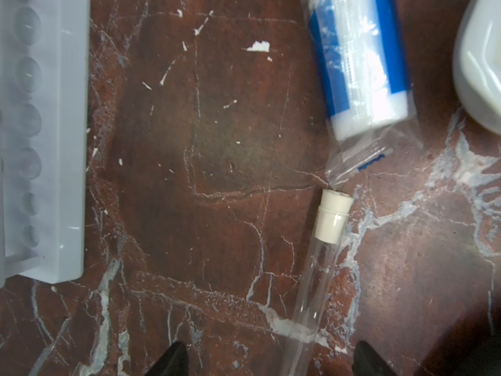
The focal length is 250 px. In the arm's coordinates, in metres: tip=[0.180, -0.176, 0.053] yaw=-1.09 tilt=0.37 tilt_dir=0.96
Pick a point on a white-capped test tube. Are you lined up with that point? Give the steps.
White-capped test tube: at (309, 300)
Going straight down, the gripper lands at: (284, 297)
Offset right in the image: about 0.014 m
Offset up in the image: about -0.001 m
Image right, in the arm's axes = (cos(yaw), sin(yaw)) = (cos(-1.09), sin(-1.09)) = (0.462, -0.887)
Image up, in the arm's axes = (-sin(yaw), cos(yaw)) = (0.887, 0.462)
Move = offset right * image right + offset up * image up = 0.014 * (0.462, -0.887) + (-0.001) * (0.887, 0.462) = (0.006, -0.013) m
Goal = tip + move = (0.180, -0.176) + (0.006, -0.013) = (0.186, -0.189) m
Length of the move = sqrt(0.006^2 + (-0.013)^2) = 0.014 m
Lined up (within 0.02 m)? 0.014 < 0.02, so yes
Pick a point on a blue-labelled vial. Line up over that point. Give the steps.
Blue-labelled vial: at (354, 63)
Going straight down, the gripper lands at: (284, 297)
Offset right in the image: about 0.029 m
Offset up in the image: about 0.101 m
Image right, in the arm's axes = (cos(yaw), sin(yaw)) = (cos(-1.09), sin(-1.09)) = (0.462, -0.887)
Image up, in the arm's axes = (-sin(yaw), cos(yaw)) = (0.887, 0.462)
Move = offset right * image right + offset up * image up = 0.029 * (0.462, -0.887) + 0.101 * (0.887, 0.462) = (0.103, 0.021) m
Goal = tip + move = (0.180, -0.176) + (0.103, 0.021) = (0.283, -0.155) m
Length of the move = sqrt(0.103^2 + 0.021^2) = 0.105 m
Lined up already (within 0.02 m)? 0.105 >= 0.02, so no
